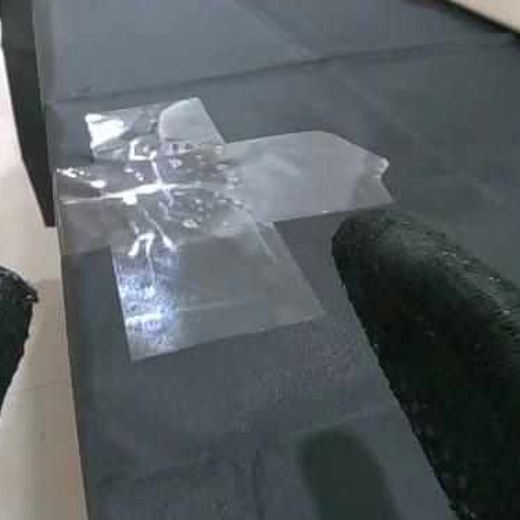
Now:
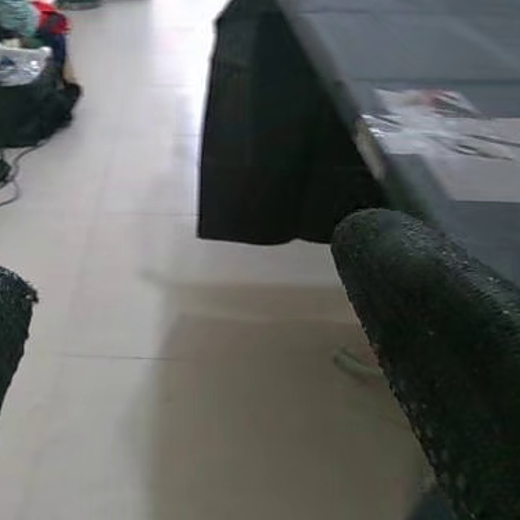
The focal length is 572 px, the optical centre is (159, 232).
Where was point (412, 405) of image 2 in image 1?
on the gripper
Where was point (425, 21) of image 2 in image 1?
out of view
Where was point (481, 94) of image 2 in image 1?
[226, 101]
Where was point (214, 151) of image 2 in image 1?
[32, 152]
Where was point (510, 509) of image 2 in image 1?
on the gripper
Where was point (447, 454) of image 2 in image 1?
on the gripper
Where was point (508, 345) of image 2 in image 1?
on the gripper
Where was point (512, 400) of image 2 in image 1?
on the gripper
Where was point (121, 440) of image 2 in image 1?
out of view
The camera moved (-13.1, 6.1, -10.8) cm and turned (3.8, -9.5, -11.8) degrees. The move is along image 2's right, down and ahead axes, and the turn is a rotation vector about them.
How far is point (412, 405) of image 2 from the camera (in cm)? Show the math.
Match in image 1: it moves with the camera, so can't triangulate
Estimated depth: about 8.2 cm
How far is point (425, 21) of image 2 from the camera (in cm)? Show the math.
Match in image 1: out of view, so can't triangulate
Estimated depth: about 55.9 cm
